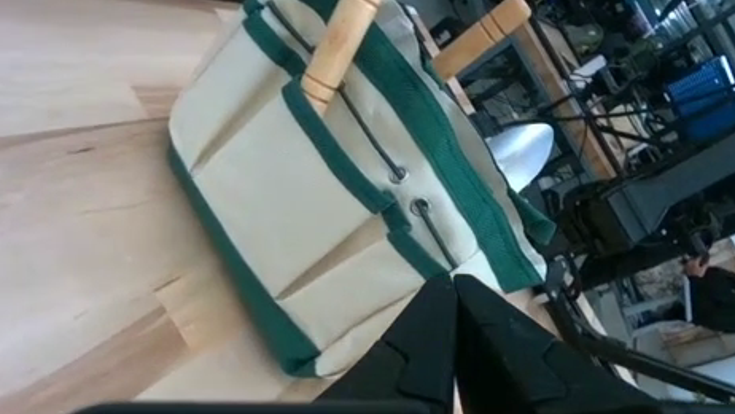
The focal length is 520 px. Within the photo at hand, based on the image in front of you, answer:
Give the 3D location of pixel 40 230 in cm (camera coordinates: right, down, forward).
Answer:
(-15.0, 1.1, 24.7)

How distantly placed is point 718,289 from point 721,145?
2.731 meters

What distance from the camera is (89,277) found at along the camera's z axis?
0.831 feet

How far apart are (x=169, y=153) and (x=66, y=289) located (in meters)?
0.106

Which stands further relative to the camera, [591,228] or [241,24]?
[591,228]

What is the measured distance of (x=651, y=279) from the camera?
9.199ft

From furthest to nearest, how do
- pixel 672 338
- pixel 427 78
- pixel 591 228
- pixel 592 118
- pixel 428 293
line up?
pixel 672 338 → pixel 592 118 → pixel 591 228 → pixel 427 78 → pixel 428 293

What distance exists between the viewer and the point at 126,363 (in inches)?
9.73

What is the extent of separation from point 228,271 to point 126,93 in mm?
123

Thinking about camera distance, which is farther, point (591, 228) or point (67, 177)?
point (591, 228)

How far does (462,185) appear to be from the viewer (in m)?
0.255

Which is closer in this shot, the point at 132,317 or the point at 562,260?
the point at 132,317

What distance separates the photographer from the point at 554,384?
6.0 centimetres

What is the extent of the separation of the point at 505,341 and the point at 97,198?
0.846 ft

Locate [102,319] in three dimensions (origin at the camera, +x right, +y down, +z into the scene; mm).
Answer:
(-123, 53, 249)

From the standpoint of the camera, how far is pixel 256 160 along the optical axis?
27.6 centimetres

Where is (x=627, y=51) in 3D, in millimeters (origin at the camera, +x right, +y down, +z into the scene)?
(995, -594, 1894)

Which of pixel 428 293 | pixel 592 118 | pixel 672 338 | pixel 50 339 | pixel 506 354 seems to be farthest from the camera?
pixel 672 338

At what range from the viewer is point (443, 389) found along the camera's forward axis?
60mm

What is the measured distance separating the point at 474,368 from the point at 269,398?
240mm

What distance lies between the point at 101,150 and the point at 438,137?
7.17 inches

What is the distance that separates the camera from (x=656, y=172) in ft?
1.958

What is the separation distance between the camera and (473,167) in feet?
0.850
